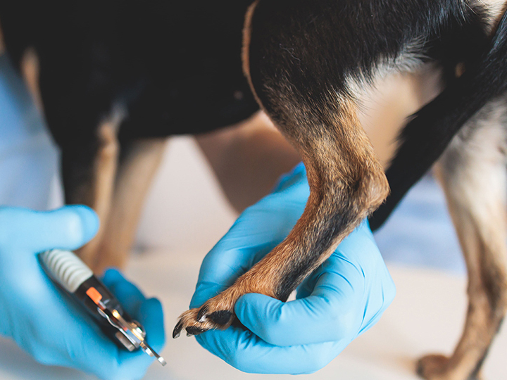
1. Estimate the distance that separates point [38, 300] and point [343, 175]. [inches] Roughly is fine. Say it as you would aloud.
Seven inches.
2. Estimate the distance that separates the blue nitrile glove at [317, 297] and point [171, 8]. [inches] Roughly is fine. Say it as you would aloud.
Nine inches.
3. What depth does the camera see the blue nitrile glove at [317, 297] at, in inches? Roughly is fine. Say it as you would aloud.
Ten inches.
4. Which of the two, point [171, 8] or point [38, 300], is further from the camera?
Point [171, 8].
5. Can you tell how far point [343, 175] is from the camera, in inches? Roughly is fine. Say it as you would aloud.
Eleven inches.
